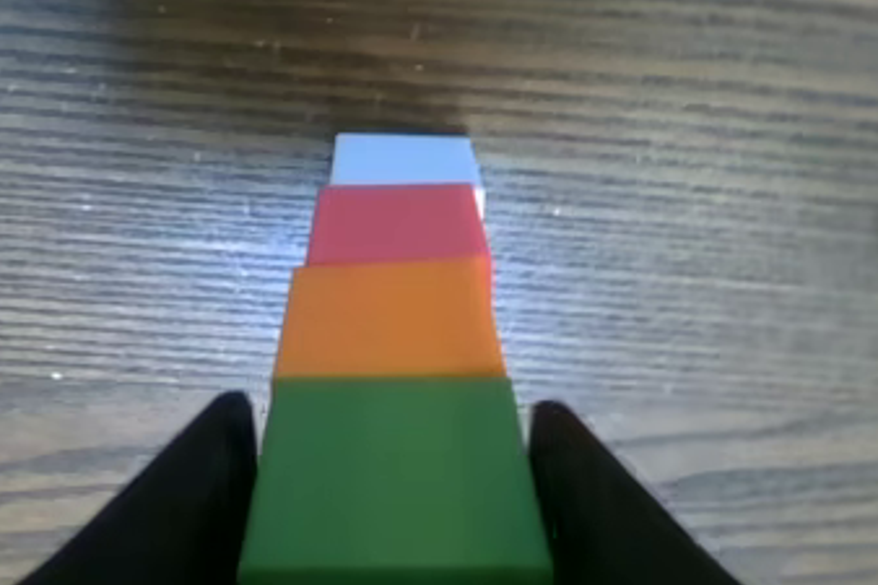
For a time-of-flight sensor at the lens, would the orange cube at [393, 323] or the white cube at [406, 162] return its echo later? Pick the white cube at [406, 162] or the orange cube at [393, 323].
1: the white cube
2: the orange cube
1

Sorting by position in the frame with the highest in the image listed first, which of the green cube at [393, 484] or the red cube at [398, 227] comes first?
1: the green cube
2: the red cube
2

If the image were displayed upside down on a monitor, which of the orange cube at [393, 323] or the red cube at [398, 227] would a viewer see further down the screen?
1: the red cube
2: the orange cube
1

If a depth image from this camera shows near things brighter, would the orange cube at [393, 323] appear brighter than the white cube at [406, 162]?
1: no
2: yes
2

